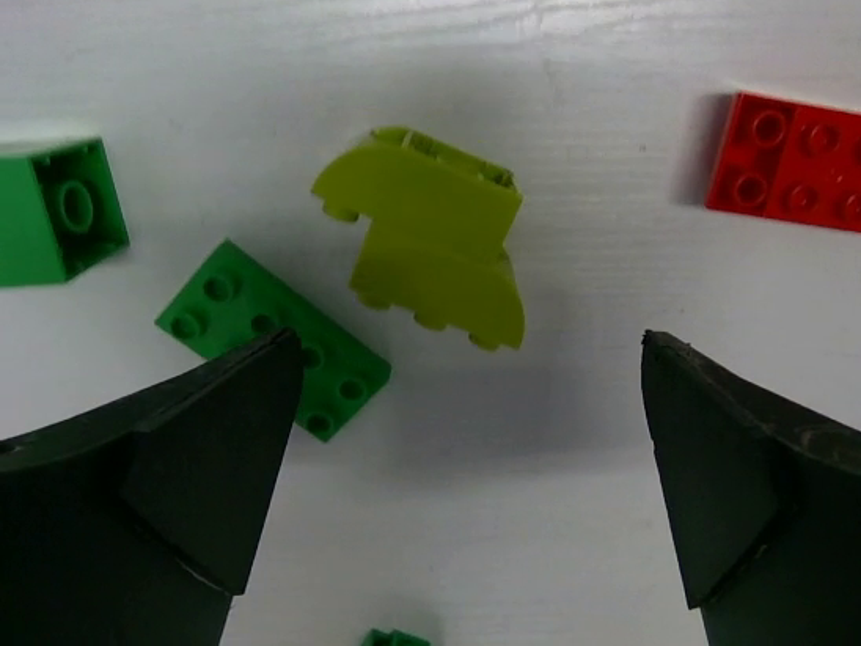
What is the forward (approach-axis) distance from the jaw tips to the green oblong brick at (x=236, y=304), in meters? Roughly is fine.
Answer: Estimated 0.02 meters.
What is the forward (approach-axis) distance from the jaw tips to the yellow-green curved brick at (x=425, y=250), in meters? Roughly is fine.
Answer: Estimated 0.02 meters.
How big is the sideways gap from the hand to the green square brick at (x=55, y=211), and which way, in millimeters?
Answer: 101 millimeters to the left, more or less.
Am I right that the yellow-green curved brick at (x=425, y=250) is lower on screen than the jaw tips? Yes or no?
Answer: No.
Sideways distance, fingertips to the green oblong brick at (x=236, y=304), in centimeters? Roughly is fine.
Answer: Looks like 7 centimeters to the left.
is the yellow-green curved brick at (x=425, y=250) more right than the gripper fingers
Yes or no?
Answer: No
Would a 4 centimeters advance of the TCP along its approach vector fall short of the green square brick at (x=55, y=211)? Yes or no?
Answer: No
